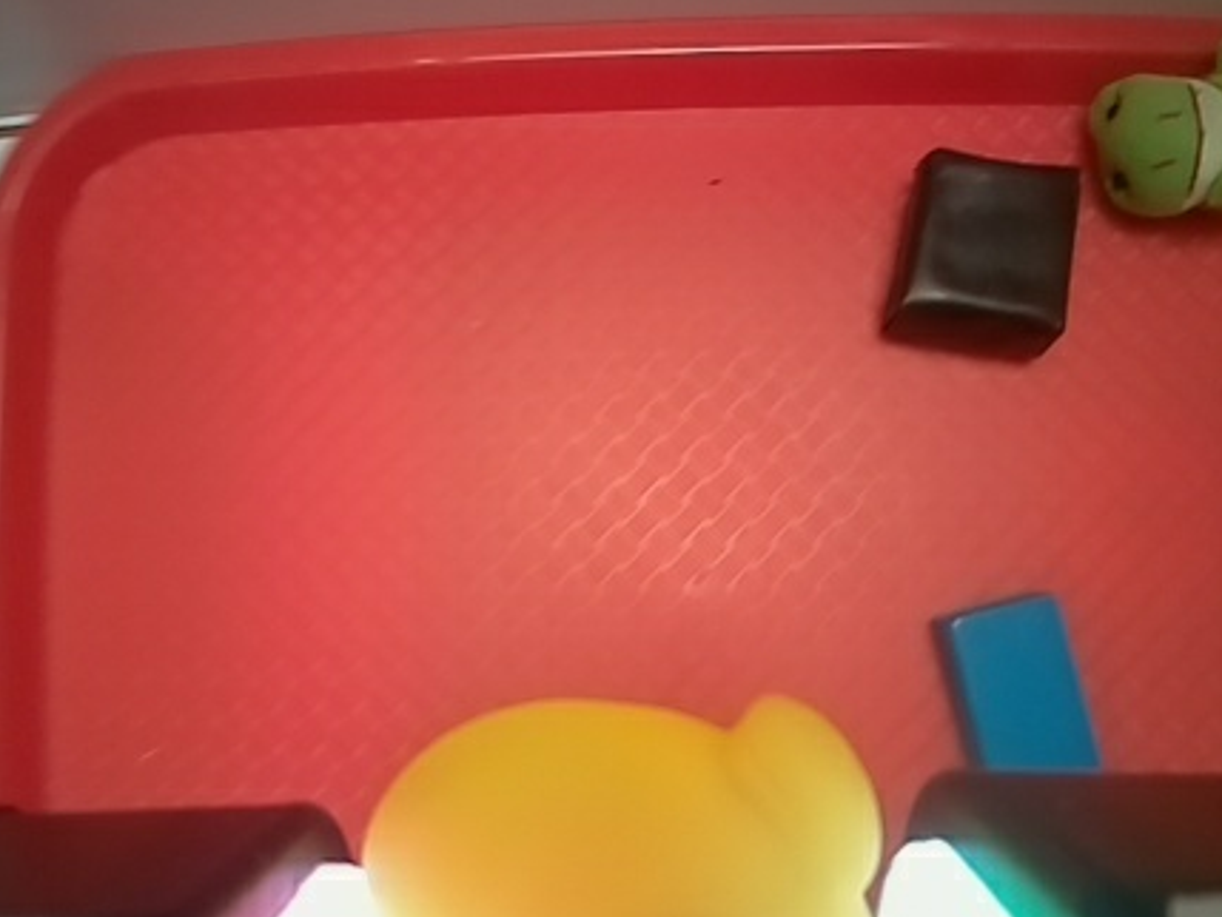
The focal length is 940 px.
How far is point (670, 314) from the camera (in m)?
0.256
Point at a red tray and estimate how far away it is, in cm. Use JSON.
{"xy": [428, 380], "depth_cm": 26.0}
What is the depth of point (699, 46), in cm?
24.5
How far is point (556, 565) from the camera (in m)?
0.254
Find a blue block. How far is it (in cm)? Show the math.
Pixel: (1012, 670)
Edges: (957, 710), (1078, 678)
Size in the image = √((1078 - 957)² + (710 - 678)²) = 125 px
Real size ≈ 3.1 cm
Distance = focal length × real size / size in the image = 940 × 3.1 / 125 = 23.3 cm
